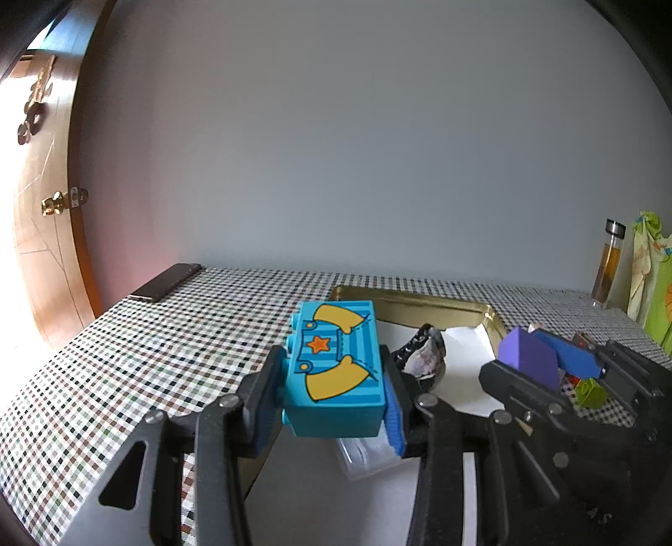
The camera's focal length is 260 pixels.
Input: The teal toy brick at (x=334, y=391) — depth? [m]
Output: Roughly 0.090 meters.
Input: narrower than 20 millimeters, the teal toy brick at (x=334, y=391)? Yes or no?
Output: No
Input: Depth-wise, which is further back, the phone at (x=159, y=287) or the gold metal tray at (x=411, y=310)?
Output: The phone is the farther one.
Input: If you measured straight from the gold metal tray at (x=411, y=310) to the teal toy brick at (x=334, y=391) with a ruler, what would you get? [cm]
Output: Somewhere around 22.7 centimeters.
